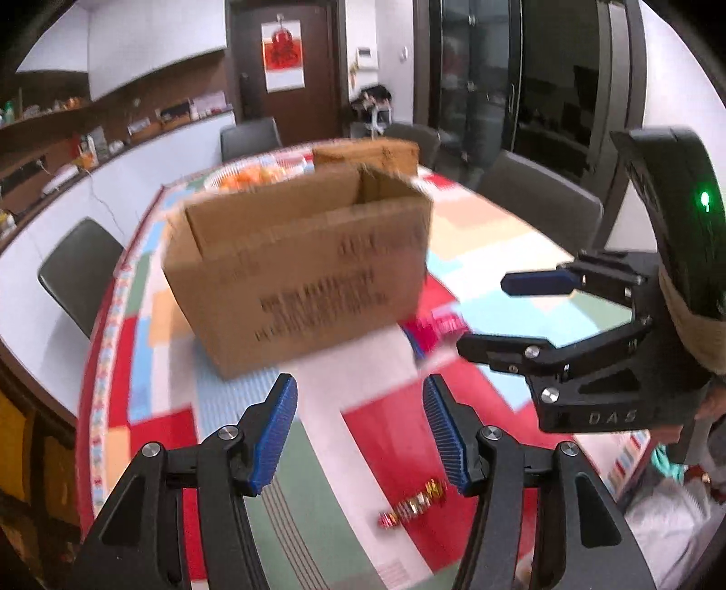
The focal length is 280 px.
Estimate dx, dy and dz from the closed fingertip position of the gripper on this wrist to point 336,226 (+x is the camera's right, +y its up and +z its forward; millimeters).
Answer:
(-18, 96, 72)

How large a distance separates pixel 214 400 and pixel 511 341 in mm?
277

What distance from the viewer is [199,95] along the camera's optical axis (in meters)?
1.34

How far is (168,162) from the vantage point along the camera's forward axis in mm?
1381

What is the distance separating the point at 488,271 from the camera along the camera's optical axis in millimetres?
398

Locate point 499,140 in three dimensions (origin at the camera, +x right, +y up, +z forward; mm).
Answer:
(823, 991, 1273)

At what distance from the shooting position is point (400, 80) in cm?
160.7

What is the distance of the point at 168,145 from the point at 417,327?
2023 mm

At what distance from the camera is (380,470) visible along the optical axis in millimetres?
210

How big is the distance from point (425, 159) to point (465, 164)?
1095mm

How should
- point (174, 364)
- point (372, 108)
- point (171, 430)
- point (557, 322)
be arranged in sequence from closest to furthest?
point (171, 430) < point (174, 364) < point (557, 322) < point (372, 108)

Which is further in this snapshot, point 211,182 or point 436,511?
point 211,182

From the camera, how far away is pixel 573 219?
49.3 centimetres

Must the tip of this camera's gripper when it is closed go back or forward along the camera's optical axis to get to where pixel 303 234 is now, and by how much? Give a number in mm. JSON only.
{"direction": "forward", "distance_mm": 66}

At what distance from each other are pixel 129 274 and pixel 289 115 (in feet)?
7.33

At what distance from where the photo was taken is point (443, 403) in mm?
95

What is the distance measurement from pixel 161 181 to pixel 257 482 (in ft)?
7.04

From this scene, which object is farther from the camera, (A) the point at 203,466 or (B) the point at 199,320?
(B) the point at 199,320

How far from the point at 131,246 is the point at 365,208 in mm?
612

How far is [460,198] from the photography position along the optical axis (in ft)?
1.96

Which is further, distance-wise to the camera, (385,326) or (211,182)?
(211,182)

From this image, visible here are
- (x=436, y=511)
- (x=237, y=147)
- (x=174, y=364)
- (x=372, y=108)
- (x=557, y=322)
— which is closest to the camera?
(x=436, y=511)

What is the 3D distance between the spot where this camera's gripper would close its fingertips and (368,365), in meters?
0.16

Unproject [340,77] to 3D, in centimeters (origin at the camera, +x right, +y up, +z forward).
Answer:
(-16.0, 195.1, 175.7)

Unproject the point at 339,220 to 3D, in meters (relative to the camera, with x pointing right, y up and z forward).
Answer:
(-0.015, 0.066, 0.201)

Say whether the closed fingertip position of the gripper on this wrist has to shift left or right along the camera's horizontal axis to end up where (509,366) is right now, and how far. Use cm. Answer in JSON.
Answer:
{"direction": "right", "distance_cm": 7.0}

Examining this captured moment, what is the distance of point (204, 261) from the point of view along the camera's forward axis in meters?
0.18
